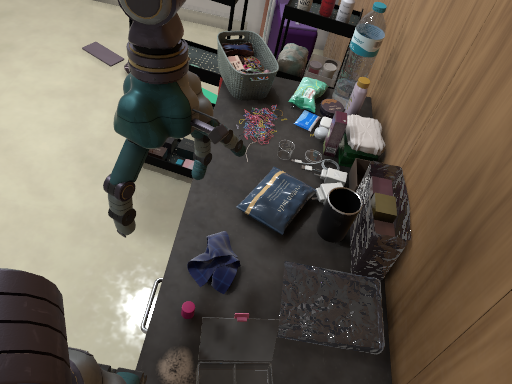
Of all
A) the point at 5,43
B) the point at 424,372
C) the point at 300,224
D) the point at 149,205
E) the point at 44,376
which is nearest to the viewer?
the point at 44,376

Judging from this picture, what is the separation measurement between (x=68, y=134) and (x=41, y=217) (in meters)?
0.477

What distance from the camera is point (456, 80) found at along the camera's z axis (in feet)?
2.868

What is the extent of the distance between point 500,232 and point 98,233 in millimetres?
1505

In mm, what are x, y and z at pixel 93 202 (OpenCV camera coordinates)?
(-654, 42, 1904)

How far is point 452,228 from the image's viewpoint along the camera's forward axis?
77.0cm

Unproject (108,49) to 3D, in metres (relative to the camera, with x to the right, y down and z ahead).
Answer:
(-0.808, -0.780, 2.591)

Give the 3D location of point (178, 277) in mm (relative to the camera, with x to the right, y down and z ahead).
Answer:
(-155, 171, 947)

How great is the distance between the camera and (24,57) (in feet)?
8.012

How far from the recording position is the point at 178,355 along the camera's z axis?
33.20 inches

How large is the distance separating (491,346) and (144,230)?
4.777ft

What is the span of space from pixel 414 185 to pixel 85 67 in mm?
2032

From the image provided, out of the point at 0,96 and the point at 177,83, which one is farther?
the point at 0,96

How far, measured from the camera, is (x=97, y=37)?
2670mm

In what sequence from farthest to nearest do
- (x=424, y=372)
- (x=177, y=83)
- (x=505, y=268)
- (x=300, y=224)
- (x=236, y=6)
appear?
(x=236, y=6), (x=300, y=224), (x=424, y=372), (x=177, y=83), (x=505, y=268)

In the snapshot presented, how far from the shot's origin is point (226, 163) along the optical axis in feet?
3.883

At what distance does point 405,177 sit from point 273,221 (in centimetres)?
30.5

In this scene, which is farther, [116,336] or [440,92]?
[116,336]

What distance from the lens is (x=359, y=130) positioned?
1233 mm

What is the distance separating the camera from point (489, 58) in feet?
2.506

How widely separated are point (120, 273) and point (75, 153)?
0.651m

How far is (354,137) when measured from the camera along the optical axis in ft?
3.981

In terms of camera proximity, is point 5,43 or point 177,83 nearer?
point 177,83
